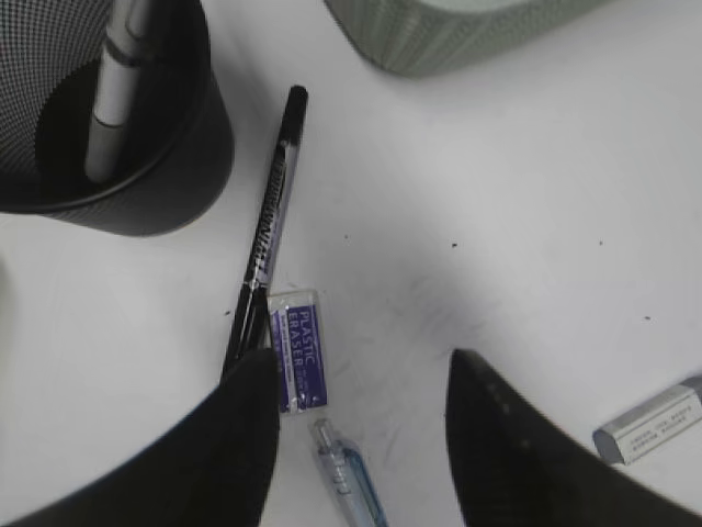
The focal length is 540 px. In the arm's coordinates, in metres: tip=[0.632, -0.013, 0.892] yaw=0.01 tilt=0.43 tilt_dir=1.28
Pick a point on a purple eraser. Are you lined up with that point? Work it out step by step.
Purple eraser: at (298, 349)
Spot straight below the gripper: (324, 336)
Gap right in the image: about -0.010 m
Gap up in the image: about -0.005 m
Image right, in the arm's axes = (cos(yaw), sin(yaw)) = (cos(0.01), sin(0.01)) = (1.000, 0.010)
Image up, in the arm's axes = (-sin(yaw), cos(yaw)) = (-0.010, 1.000)
Move = gap right * image right + gap up * image up = -0.010 * (1.000, 0.010) + (-0.005) * (-0.010, 1.000) = (-0.010, -0.005) m
Target = tip + move = (0.632, -0.013) + (-0.010, -0.005) = (0.622, -0.018) m
Distance to move = sqrt((-0.010)^2 + (-0.005)^2) = 0.011 m
Lined up (within 0.02 m)? 0.011 < 0.02, so yes
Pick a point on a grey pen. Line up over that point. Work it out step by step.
Grey pen: at (111, 99)
Spot straight below the gripper: (324, 336)
Gap right in the image: about -0.069 m
Gap up in the image: about 0.080 m
Image right, in the arm's axes = (cos(yaw), sin(yaw)) = (cos(0.01), sin(0.01)) = (1.000, 0.010)
Image up, in the arm's axes = (-sin(yaw), cos(yaw)) = (-0.010, 1.000)
Move = gap right * image right + gap up * image up = -0.069 * (1.000, 0.010) + 0.080 * (-0.010, 1.000) = (-0.070, 0.079) m
Target = tip + move = (0.632, -0.013) + (-0.070, 0.079) = (0.562, 0.066) m
Distance to move = sqrt((-0.070)^2 + 0.079^2) = 0.106 m
Lined up before moving (within 0.02 m)? 0.106 >= 0.02, so no
